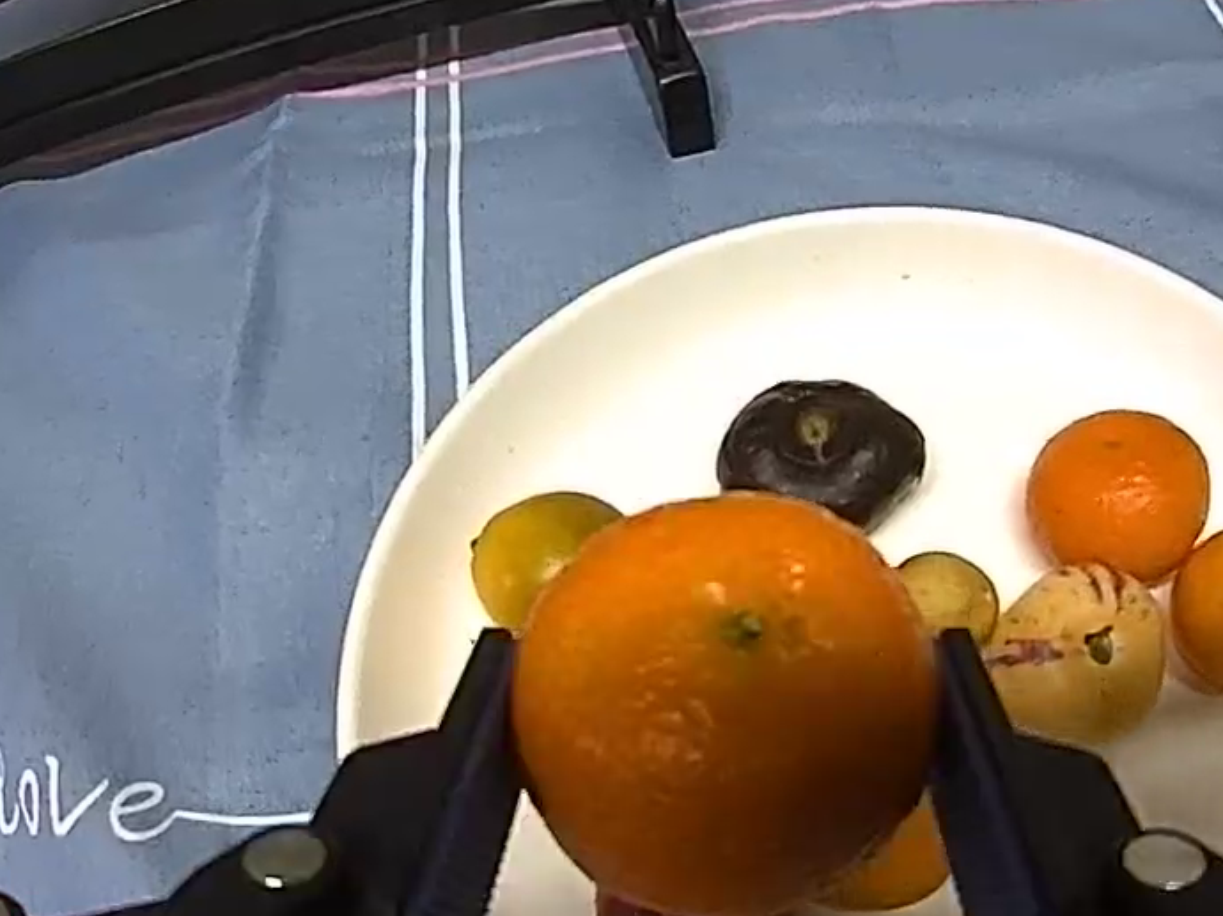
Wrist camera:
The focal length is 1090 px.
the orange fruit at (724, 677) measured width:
0.04 m
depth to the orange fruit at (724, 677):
0.10 m
